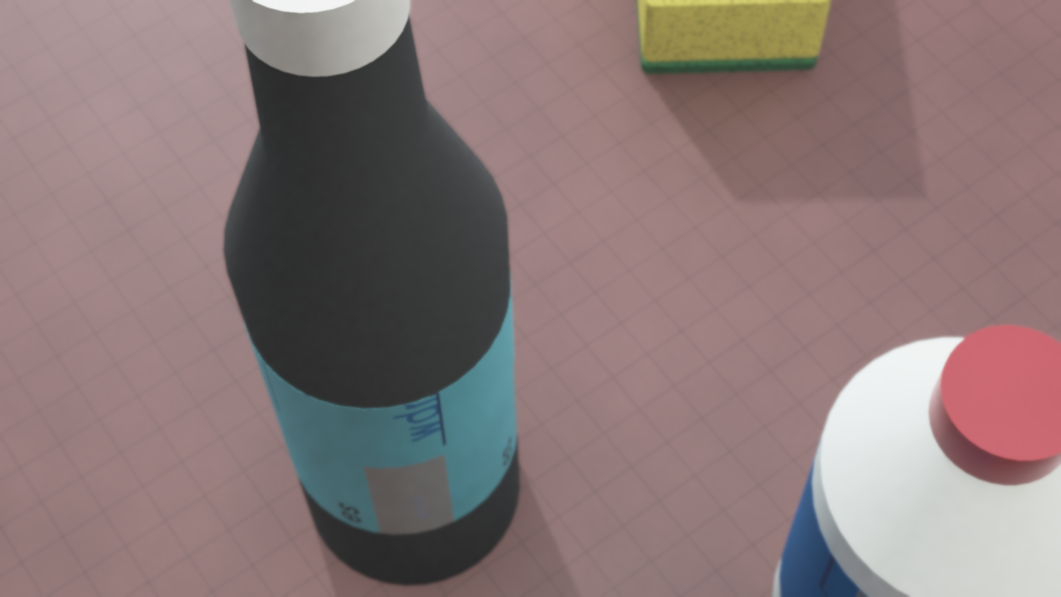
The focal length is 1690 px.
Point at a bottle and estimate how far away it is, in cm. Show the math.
Pixel: (375, 292)
Edge pixels: (235, 297), (511, 284)
Size in pixels = sqrt((511 - 235)**2 + (297 - 284)**2) = 276 px
Real size ~ 5.8 cm
Distance = focal length * real size / size in pixels = 1690 * 5.8 / 276 = 35.5 cm
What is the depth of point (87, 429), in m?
0.485
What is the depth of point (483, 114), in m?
0.536
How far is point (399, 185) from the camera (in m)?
0.315
